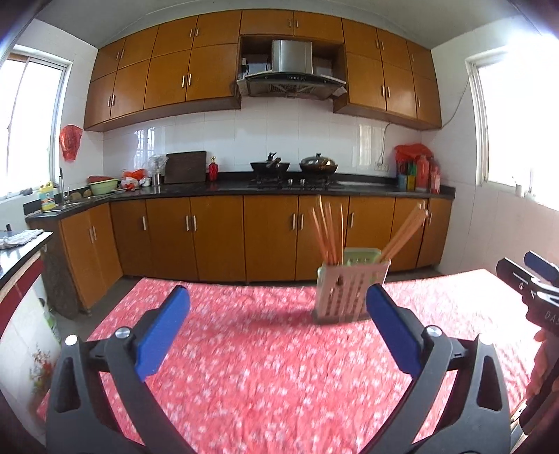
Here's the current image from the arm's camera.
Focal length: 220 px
**Which is the more distant of the surface at (209, 337) and the surface at (296, 177)? Answer in a sentence.**
My answer is the surface at (296, 177).

**Estimate the extra distance from the camera to the surface at (407, 122) compared with the holder at (349, 293). Tell me briefly.**
Around 133 centimetres, I think.

**What depth would a depth sensor at the camera report for the surface at (141, 149)? Answer in a sentence.**
That's 180 centimetres.

**distance from the holder at (349, 293) to the surface at (141, 149)? Tell me briefly.**
Somewhere around 232 centimetres.

**Quick sanity check: the surface at (128, 122) more than 100 centimetres out from the camera? Write 1 for yes and 0 for no.**
1

